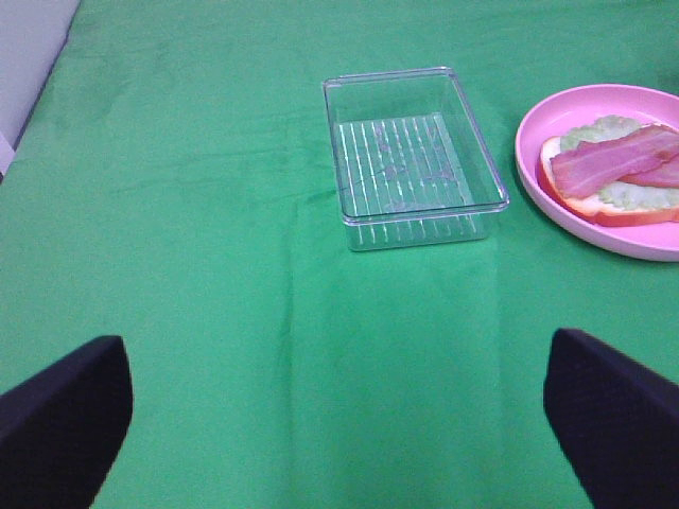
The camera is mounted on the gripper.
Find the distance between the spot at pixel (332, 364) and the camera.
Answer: 38 cm
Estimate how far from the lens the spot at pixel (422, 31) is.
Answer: 66 cm
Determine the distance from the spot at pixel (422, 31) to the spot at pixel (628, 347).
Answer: 45 cm
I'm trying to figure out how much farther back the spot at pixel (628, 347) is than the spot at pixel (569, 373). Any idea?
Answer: 27 cm
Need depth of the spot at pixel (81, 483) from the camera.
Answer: 10 cm
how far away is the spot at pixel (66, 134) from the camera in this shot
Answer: 55 cm
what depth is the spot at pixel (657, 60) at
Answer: 61 cm
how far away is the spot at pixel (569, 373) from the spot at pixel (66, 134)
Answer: 57 cm
